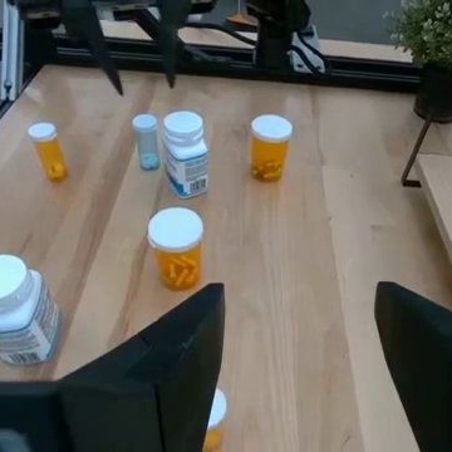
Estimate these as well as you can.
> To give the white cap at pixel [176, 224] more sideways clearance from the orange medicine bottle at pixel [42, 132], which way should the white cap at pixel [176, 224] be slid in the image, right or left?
Right
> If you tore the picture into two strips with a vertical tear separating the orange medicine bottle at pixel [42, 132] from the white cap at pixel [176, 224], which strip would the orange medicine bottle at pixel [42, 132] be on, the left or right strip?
Left
